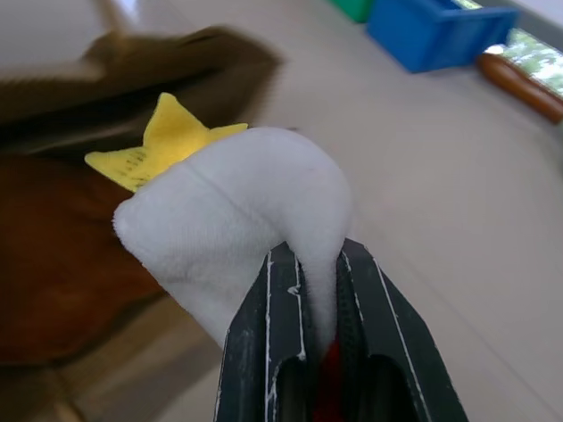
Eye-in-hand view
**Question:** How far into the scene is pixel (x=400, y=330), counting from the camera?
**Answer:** ~6.3 cm

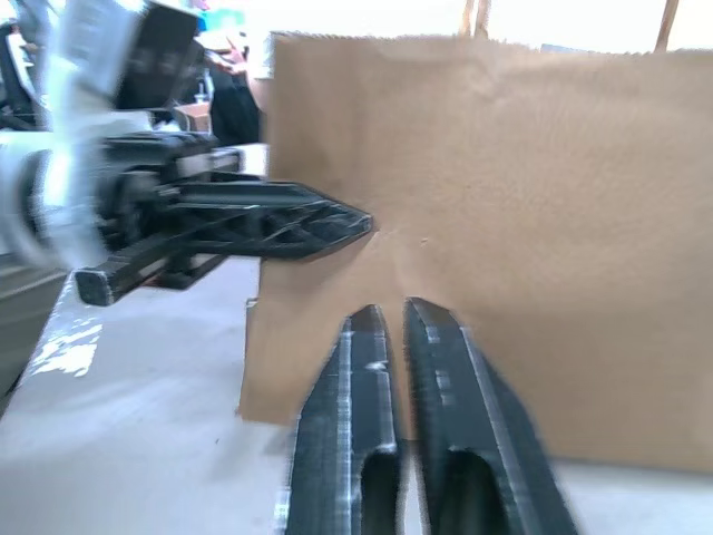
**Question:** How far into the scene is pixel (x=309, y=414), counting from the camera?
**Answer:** ~6.5 cm

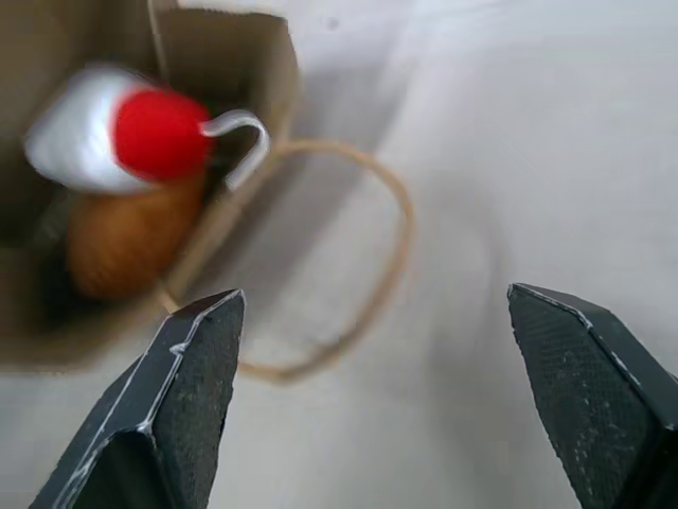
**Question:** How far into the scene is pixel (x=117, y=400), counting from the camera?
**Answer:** ~6.0 cm

